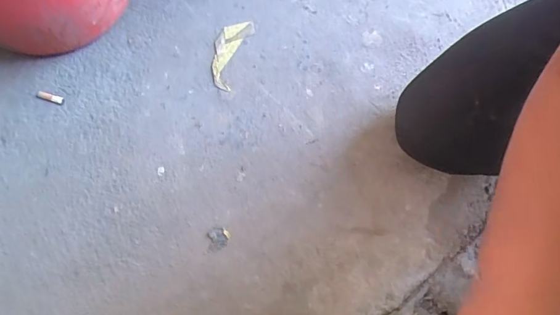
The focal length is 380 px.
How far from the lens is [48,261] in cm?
55.8

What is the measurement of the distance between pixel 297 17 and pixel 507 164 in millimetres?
487

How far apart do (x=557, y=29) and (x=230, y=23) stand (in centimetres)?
47.5

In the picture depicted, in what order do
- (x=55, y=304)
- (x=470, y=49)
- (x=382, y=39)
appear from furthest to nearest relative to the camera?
(x=382, y=39)
(x=55, y=304)
(x=470, y=49)

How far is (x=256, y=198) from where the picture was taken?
1.899 feet

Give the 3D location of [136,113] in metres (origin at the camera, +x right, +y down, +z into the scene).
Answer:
(-0.235, -0.072, 0.618)

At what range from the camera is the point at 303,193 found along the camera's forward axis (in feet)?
1.928

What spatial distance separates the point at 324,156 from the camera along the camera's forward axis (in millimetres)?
609

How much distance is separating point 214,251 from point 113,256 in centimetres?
15.1

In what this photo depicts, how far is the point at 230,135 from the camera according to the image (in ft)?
2.016

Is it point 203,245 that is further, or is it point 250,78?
point 250,78

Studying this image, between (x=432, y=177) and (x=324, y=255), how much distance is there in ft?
0.693

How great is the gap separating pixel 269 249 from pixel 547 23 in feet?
1.452

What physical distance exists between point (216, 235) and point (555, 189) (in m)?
0.431

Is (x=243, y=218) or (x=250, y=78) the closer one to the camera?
(x=243, y=218)

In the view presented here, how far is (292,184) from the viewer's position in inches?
23.23

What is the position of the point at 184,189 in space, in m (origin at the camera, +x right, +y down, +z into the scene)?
(-0.148, 0.050, 0.587)

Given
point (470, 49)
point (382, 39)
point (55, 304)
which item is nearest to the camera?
point (470, 49)

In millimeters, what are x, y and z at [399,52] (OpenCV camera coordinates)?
(208, -183, 658)

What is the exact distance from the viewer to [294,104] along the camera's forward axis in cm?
62.8

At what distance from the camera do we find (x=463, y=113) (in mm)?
468

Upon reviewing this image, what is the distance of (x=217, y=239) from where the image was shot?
568 millimetres
